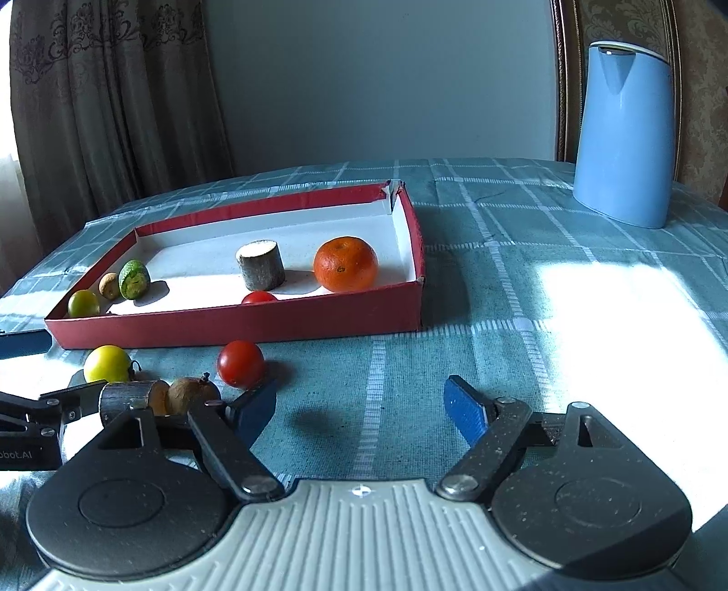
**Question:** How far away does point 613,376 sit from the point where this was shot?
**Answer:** 14.7 centimeters.

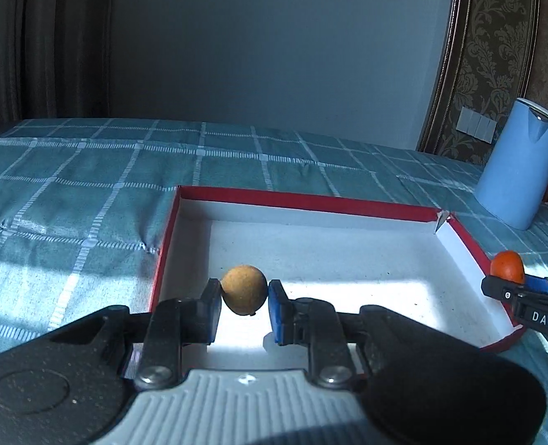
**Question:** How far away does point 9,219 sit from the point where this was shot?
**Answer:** 22.2 centimeters.

